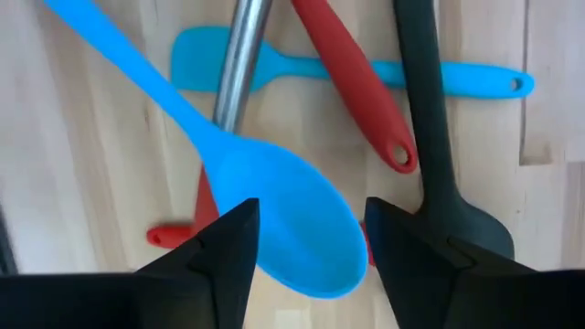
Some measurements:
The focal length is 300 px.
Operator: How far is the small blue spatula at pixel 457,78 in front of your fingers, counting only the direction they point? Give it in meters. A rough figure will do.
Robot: Approximately 0.07 m.
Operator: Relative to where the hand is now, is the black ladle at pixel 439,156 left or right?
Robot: It's right for the black ladle at pixel 439,156.
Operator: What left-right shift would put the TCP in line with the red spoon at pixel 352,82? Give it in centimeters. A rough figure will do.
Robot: Best guess: 2 cm right.
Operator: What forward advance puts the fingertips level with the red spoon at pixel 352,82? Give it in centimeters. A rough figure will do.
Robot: About 7 cm along the axis.
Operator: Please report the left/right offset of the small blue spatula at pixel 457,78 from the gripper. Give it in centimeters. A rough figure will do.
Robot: It's 8 cm right.
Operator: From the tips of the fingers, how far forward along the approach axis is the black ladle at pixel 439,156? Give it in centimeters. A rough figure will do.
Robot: About 6 cm along the axis.
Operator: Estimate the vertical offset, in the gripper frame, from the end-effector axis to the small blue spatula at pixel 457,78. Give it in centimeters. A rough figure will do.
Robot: Shift 4 cm up.
